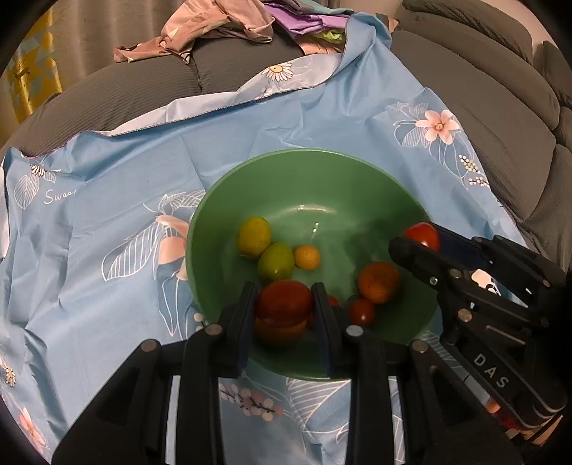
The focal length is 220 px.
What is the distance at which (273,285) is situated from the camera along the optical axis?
0.110 metres

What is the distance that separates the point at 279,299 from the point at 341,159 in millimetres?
170

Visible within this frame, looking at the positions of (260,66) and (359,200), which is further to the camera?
(260,66)

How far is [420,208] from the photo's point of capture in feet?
0.585

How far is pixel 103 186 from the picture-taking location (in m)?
0.285

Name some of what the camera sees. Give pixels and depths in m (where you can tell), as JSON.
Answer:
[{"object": "green bowl", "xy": [322, 172], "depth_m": 0.228}, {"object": "blue cloth", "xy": [107, 222], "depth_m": 0.237}, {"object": "red tomato", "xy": [284, 303], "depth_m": 0.102}, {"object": "small tomato", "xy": [362, 312], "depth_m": 0.178}, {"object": "grey sofa", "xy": [501, 89]}]

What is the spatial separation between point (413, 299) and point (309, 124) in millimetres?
371

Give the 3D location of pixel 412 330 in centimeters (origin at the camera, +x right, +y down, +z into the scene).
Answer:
(9.0, 6.9, 12.6)

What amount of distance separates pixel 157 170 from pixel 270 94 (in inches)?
11.17

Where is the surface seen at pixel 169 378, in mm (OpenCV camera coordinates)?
(-45, 56, 62)

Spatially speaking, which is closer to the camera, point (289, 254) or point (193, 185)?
point (289, 254)

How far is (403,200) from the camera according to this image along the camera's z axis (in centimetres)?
19.4

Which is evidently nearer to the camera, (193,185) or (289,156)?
(289,156)

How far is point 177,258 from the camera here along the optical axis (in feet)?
0.622

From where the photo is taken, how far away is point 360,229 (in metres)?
0.243

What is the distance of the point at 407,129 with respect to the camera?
0.421 meters

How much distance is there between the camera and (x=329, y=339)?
0.074 metres

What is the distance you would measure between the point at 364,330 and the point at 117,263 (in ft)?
0.775
